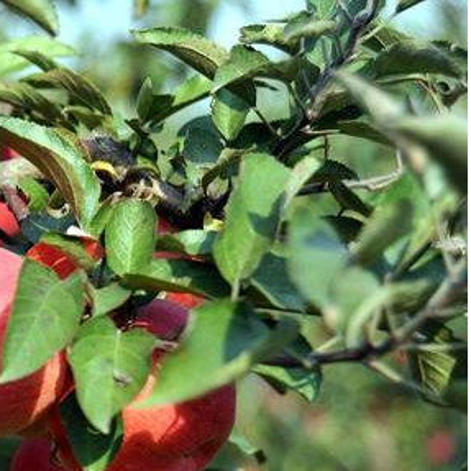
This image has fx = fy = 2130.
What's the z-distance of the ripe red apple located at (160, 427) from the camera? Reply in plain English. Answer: Estimated at 0.92 metres.
